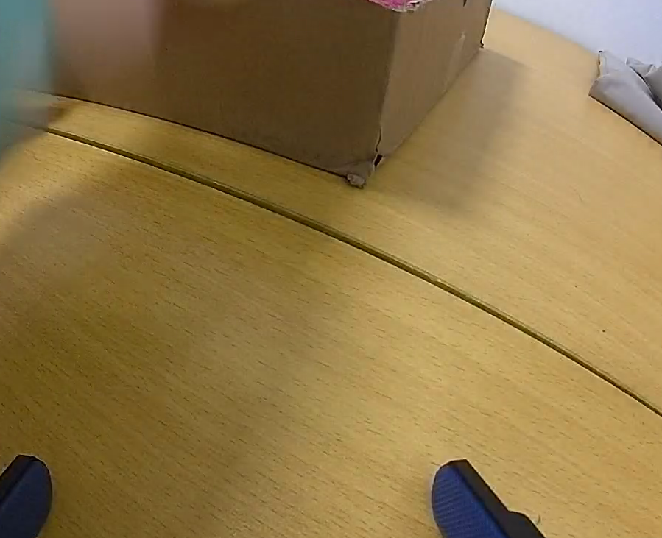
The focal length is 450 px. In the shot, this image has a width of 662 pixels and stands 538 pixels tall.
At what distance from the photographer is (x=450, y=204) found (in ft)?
0.644

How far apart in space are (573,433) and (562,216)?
0.122m

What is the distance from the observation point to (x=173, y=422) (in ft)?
0.352

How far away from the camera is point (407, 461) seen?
0.112 metres

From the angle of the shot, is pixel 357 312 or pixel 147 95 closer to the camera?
pixel 357 312

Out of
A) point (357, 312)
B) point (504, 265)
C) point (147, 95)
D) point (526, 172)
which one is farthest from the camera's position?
point (526, 172)

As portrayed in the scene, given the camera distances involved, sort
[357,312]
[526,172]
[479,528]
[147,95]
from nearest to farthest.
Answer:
[479,528] < [357,312] < [147,95] < [526,172]

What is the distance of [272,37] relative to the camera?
0.159 m

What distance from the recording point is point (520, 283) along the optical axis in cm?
16.9

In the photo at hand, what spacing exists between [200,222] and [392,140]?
9.7 cm

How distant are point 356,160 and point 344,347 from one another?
0.086m

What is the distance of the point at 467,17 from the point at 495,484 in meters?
0.269

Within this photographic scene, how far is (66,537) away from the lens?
0.261 ft

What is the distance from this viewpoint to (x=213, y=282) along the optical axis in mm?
142

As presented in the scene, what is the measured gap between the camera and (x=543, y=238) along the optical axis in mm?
194

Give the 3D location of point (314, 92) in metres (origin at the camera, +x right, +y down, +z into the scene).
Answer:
(-0.004, -0.070, 0.171)

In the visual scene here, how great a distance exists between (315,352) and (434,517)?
2.27 inches

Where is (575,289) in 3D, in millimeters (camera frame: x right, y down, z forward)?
(106, 5, 175)

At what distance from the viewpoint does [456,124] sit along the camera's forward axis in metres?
0.260

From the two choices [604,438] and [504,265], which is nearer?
[604,438]

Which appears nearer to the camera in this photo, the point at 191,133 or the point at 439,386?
the point at 439,386

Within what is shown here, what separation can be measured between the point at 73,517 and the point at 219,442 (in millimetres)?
42

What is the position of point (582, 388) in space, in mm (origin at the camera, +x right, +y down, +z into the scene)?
(91, 38, 139)
